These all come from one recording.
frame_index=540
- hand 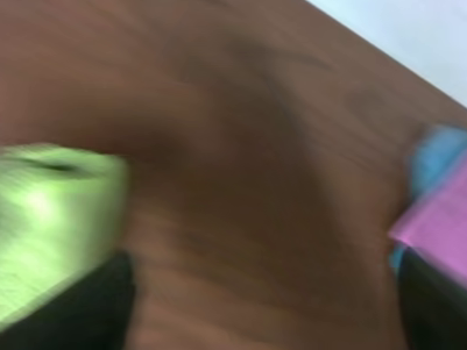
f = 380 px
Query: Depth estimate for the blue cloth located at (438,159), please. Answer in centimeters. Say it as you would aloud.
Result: forty centimetres
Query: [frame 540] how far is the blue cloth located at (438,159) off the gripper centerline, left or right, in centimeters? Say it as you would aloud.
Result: right nineteen centimetres
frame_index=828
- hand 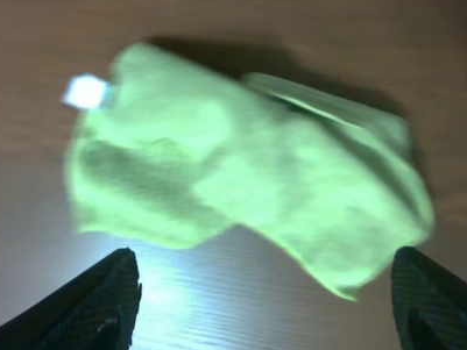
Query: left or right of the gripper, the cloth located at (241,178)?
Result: left
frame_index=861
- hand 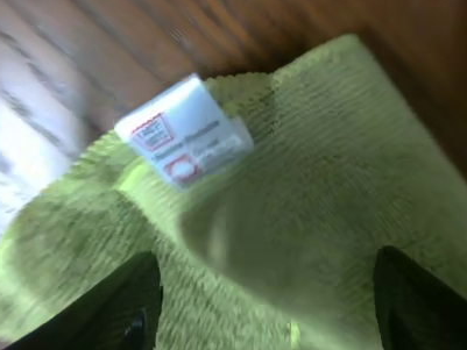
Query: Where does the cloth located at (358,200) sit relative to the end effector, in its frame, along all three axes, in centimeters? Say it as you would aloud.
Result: right three centimetres; up one centimetre; forward two centimetres
